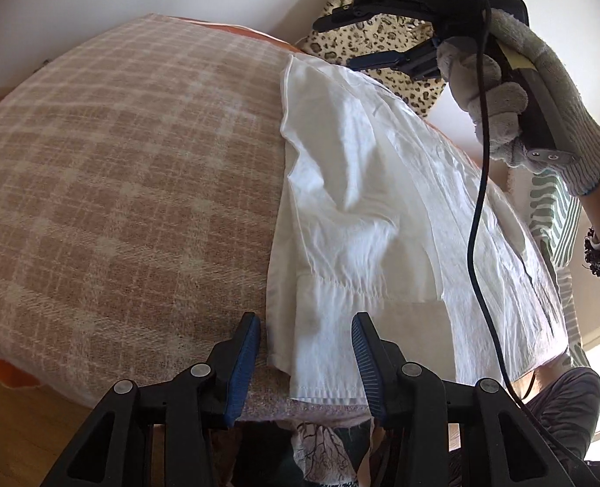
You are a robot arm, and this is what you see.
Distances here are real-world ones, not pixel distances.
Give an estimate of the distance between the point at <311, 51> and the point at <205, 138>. 46 centimeters
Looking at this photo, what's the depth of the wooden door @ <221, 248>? no wooden door in this image
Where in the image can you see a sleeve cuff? <333, 353>
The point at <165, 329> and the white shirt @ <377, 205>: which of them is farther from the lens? the white shirt @ <377, 205>
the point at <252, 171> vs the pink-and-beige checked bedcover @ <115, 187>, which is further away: the point at <252, 171>
